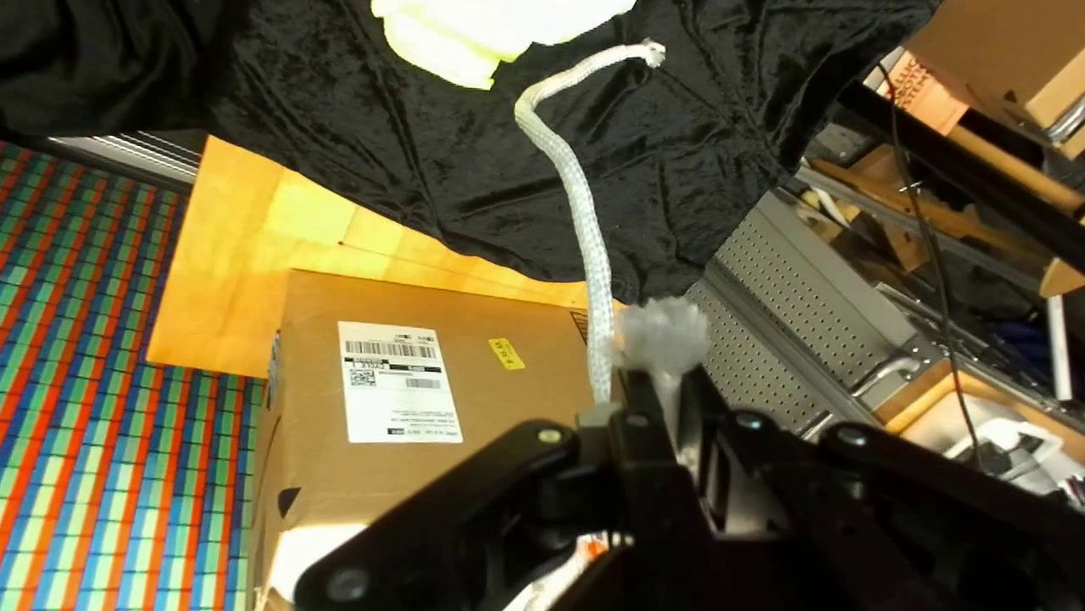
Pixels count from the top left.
### For a two-finger grasp, how wide is the white label at x=401, y=408? Roughly is fine.
99 mm

